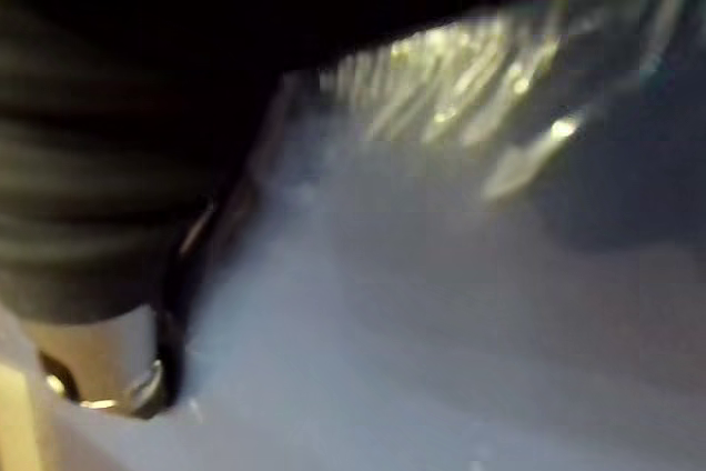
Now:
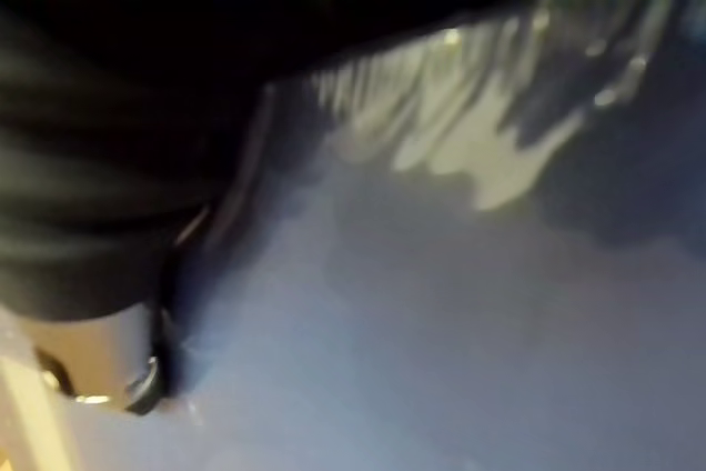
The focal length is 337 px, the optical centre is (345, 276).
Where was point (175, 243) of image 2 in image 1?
on the gripper
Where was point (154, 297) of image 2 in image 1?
on the gripper
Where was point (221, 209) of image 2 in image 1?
moved
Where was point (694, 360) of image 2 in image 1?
out of view
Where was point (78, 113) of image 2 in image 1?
on the gripper
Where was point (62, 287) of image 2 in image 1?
on the gripper
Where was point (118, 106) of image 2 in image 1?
on the gripper
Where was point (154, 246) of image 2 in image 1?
on the gripper
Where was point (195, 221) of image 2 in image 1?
on the gripper
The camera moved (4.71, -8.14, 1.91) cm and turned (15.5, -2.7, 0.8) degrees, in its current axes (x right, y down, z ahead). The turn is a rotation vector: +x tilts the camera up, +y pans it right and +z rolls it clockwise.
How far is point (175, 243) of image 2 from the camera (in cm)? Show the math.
Match in image 1: it moves with the camera, so can't triangulate
Depth by eye: about 11.0 cm
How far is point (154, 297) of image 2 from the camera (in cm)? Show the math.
Match in image 1: it moves with the camera, so can't triangulate
Depth by eye: about 11.7 cm
